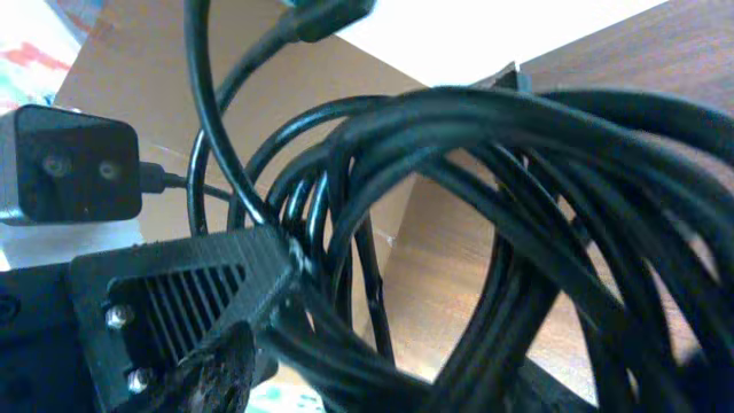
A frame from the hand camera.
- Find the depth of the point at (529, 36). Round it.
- 69 centimetres
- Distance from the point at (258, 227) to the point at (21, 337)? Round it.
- 8 centimetres
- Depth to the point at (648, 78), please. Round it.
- 50 centimetres
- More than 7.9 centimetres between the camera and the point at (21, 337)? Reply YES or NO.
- YES
